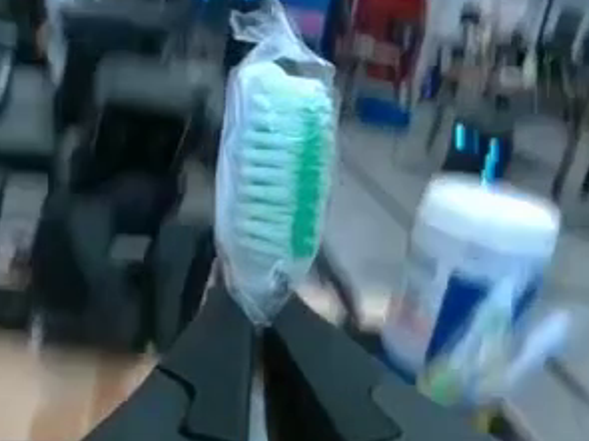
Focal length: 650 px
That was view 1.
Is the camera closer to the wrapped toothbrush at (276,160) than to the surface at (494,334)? Yes
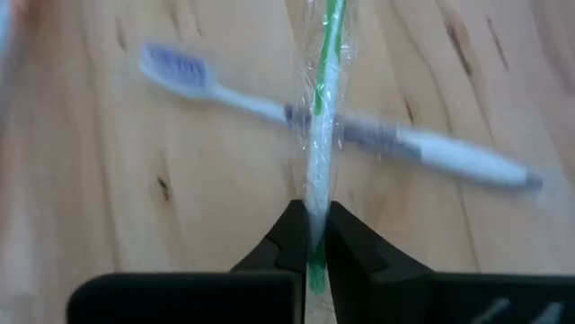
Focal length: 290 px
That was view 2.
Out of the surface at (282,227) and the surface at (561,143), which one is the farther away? The surface at (561,143)
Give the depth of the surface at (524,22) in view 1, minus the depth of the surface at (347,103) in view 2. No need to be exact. 512 cm
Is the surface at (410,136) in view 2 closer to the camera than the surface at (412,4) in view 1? Yes
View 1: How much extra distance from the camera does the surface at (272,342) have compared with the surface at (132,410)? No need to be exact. 2 cm
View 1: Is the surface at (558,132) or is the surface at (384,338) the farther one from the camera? The surface at (558,132)
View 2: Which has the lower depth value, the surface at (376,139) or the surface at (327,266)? The surface at (327,266)
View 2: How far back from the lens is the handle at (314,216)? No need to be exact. 9 cm
